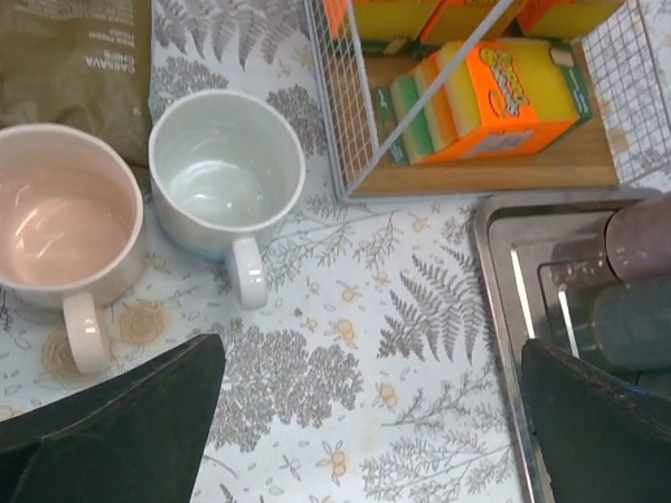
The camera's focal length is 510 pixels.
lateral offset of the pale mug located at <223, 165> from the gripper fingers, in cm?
Left 11.3 cm
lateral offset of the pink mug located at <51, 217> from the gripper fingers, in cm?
Left 20.9 cm
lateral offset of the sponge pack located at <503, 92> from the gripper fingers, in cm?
Right 9.6 cm
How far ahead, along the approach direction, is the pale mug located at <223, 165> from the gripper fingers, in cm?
22.7 cm
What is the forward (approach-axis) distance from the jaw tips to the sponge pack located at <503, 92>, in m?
0.278 m
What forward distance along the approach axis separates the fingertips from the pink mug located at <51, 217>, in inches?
6.3 in
